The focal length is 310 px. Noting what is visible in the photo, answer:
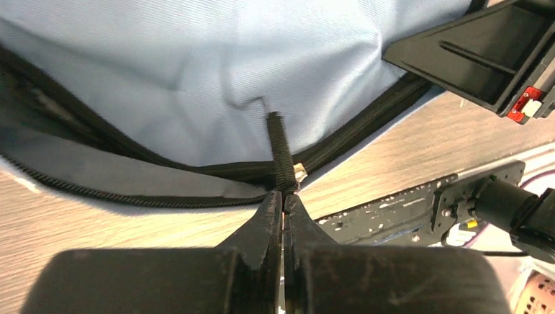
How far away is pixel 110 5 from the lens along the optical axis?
0.515 ft

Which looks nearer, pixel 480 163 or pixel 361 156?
pixel 361 156

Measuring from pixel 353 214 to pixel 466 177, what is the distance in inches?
7.90

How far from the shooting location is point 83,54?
164mm

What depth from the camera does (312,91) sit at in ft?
0.696

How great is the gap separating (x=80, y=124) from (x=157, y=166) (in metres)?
0.046

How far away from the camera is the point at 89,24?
0.517 ft

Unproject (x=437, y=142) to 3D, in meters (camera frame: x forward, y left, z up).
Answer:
(0.372, -0.194, 0.017)

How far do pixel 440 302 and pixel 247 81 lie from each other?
7.26 inches

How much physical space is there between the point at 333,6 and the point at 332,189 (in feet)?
0.592

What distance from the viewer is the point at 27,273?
0.218 m

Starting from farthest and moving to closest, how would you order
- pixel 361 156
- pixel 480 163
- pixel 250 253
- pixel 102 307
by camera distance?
pixel 480 163, pixel 361 156, pixel 250 253, pixel 102 307

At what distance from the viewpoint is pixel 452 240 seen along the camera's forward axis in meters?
0.462

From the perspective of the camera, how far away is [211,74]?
0.191 meters

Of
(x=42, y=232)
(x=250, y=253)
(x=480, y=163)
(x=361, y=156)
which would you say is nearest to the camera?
(x=250, y=253)

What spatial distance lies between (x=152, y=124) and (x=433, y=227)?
1.281 feet

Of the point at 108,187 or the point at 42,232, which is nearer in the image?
the point at 108,187

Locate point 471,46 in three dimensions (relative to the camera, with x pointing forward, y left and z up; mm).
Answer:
(192, -123, 70)

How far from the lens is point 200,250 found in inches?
1.37

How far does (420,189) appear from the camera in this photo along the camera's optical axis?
38.8 centimetres

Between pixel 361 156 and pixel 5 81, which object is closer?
pixel 5 81

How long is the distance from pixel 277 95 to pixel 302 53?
0.031 m

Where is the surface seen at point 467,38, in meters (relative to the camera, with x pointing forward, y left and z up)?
(0.193, -0.120, 0.075)
